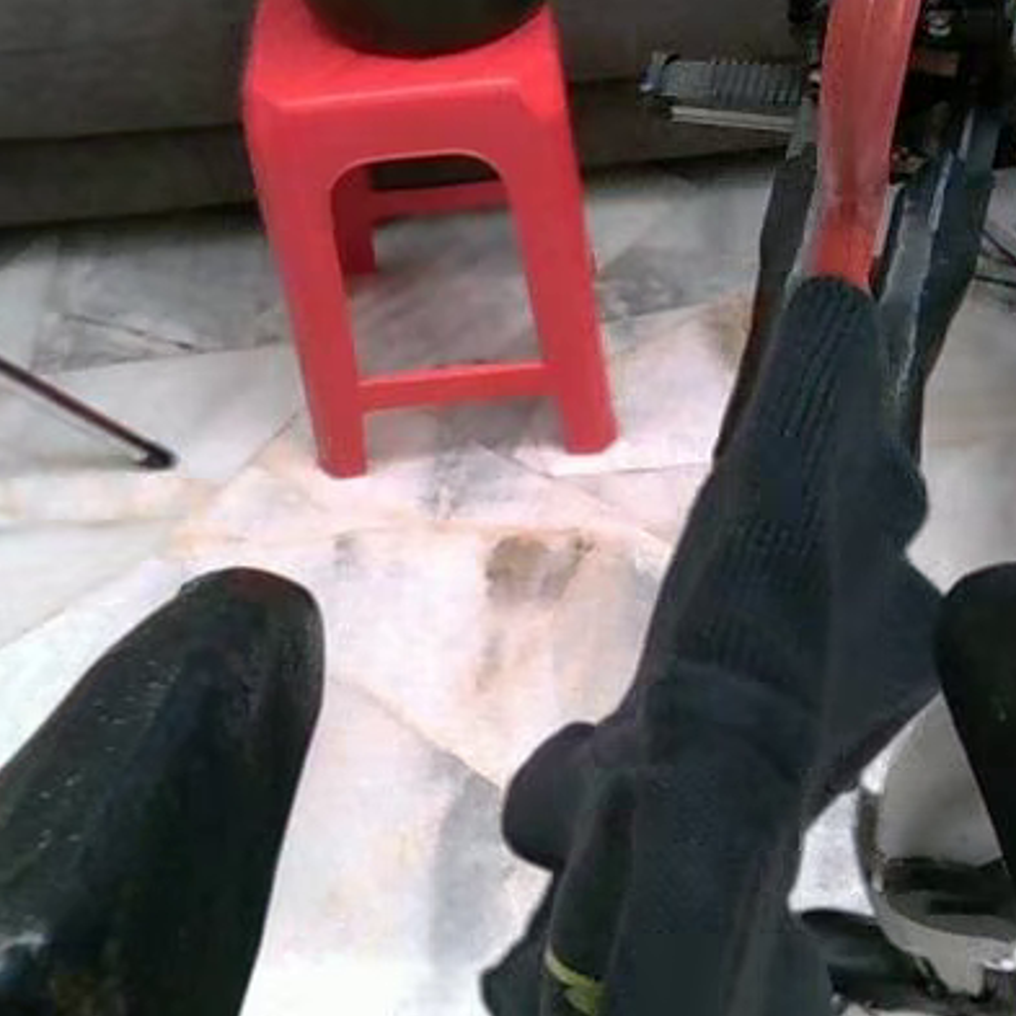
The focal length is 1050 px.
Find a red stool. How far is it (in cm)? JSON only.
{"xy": [332, 109], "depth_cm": 87.6}
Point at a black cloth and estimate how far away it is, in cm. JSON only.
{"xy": [68, 1012], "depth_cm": 5.8}
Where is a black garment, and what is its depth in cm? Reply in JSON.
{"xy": [660, 1001], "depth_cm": 9.8}
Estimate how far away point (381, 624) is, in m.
1.06
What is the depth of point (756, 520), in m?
0.11
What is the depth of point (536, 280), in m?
1.02
